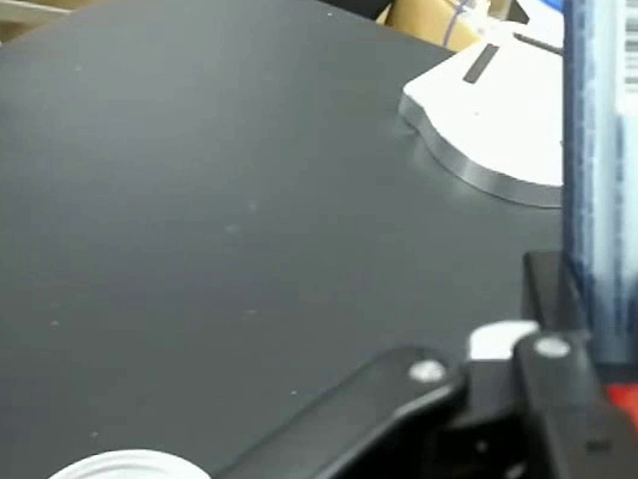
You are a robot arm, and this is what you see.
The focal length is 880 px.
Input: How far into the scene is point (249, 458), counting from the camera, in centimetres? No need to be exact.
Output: roughly 10 centimetres
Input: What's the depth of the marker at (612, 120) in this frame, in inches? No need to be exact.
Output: roughly 6 inches
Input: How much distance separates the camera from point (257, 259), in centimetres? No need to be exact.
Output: roughly 49 centimetres
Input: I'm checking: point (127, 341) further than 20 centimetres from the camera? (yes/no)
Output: yes
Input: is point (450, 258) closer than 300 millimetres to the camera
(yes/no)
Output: no
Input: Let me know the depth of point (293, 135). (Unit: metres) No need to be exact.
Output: roughly 0.60 metres
